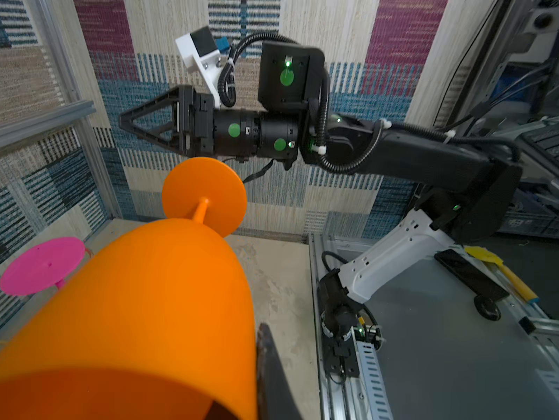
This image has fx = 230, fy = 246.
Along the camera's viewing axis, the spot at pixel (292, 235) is 85.4cm out.
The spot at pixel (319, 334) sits 56.8cm from the camera.
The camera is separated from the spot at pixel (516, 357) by 60.4cm.
